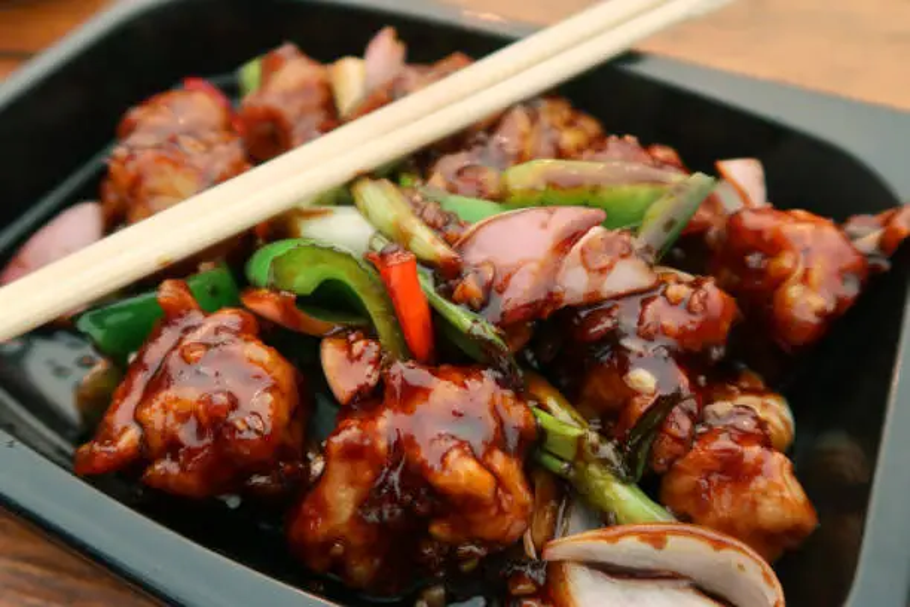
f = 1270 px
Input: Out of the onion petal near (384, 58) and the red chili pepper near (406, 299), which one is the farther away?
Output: onion petal
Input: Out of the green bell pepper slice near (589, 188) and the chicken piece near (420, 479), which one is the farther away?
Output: green bell pepper slice
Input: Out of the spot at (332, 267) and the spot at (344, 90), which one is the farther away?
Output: spot at (344, 90)
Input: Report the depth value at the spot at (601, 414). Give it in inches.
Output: 10.6
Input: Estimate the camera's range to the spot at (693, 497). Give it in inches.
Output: 10.3
